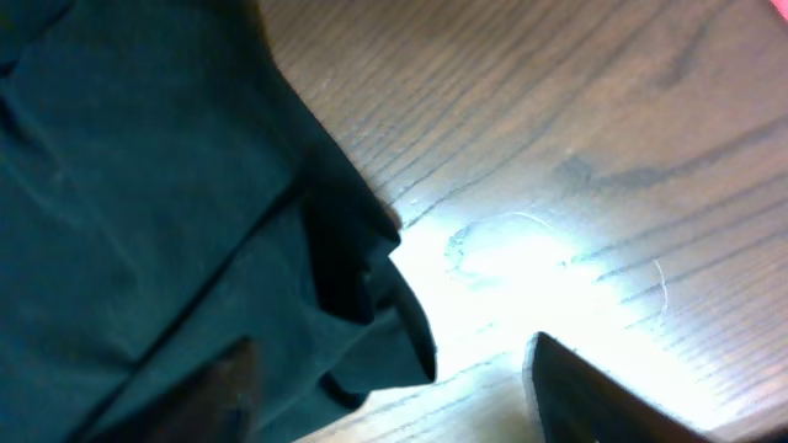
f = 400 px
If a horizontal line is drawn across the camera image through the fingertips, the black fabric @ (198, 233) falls above it.
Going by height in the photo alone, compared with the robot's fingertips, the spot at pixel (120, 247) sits higher.
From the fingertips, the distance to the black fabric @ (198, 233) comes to 147 millimetres.
